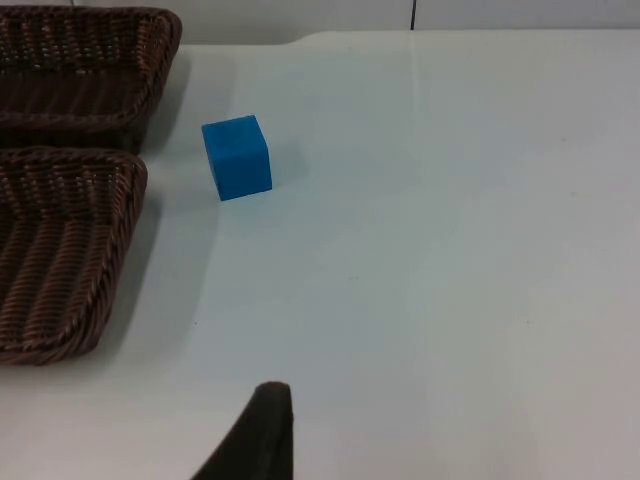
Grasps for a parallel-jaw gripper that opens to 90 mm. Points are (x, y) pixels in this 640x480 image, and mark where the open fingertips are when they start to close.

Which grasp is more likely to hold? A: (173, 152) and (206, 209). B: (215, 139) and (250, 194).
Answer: B

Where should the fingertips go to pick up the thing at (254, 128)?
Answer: [[198, 173], [276, 155]]

